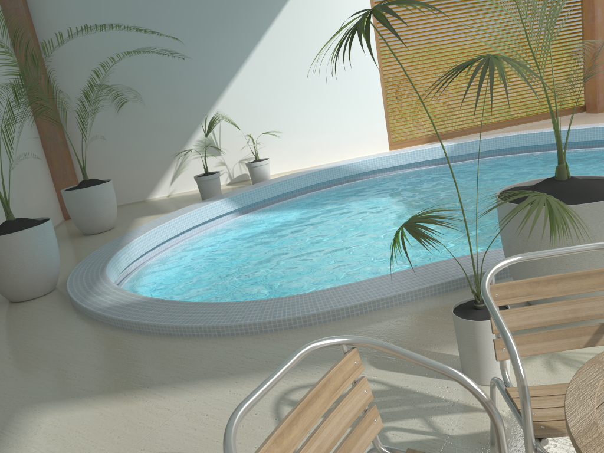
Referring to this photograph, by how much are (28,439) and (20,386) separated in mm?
650

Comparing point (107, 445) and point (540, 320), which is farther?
point (107, 445)

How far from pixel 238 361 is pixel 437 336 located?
1107 millimetres

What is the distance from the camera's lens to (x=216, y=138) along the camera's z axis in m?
8.96

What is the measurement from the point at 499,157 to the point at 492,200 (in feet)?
9.07

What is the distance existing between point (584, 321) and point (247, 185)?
21.6ft

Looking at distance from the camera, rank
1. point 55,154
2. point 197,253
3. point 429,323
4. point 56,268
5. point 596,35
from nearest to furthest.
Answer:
1. point 429,323
2. point 56,268
3. point 197,253
4. point 55,154
5. point 596,35

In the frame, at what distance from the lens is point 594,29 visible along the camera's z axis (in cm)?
945

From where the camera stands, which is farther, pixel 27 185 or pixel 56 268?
pixel 27 185

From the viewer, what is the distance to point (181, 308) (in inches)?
143

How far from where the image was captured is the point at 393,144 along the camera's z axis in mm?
9734

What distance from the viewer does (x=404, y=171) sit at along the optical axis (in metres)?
8.90

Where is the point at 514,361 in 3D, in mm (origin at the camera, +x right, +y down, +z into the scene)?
(580, 369, 1427)

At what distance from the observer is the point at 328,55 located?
29.5 ft

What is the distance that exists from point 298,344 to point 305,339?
0.07m

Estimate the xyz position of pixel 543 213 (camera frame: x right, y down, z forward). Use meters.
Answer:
(1.19, -0.07, 2.57)

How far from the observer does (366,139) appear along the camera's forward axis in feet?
31.0

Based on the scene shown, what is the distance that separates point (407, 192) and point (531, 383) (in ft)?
17.2

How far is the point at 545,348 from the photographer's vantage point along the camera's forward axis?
1731 millimetres

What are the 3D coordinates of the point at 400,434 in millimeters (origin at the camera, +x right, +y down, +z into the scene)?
(398, 838, 2108)

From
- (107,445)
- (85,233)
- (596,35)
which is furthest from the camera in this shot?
(596,35)

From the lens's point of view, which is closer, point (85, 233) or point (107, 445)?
point (107, 445)

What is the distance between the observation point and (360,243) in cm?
549
